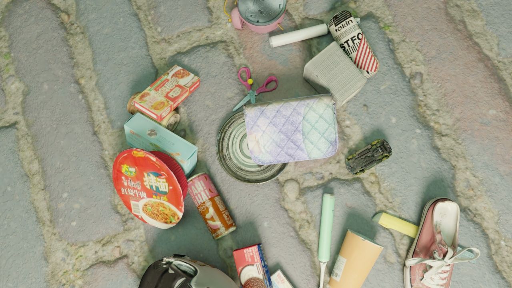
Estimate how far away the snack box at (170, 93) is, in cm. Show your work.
Edges: (143, 113), (189, 71)
Actual size ≈ 14.5 cm
Apparent size = √((189 - 143)² + (113 - 71)²) = 62 px
Focal length ≈ 370 px
Distance = focal length · actual size / apparent size = 370 · 14.5 / 62 = 86.5 cm
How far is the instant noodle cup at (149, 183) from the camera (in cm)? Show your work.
Edges: (156, 151), (156, 227)
Actual size ≈ 16.8 cm
Apparent size = 227 - 151 = 76 px
Distance = focal length · actual size / apparent size = 370 · 16.8 / 76 = 81.8 cm
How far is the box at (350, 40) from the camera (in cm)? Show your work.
Edges: (337, 12), (371, 76)
Actual size ≈ 16.7 cm
Apparent size = √((371 - 337)² + (76 - 12)²) = 72 px
Distance = focal length · actual size / apparent size = 370 · 16.7 / 72 = 85.8 cm
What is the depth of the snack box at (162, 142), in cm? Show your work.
Edges: (124, 123), (196, 165)
Actual size ≈ 19.0 cm
Apparent size = √((196 - 124)² + (165 - 123)²) = 83 px
Distance = focal length · actual size / apparent size = 370 · 19.0 / 83 = 84.7 cm
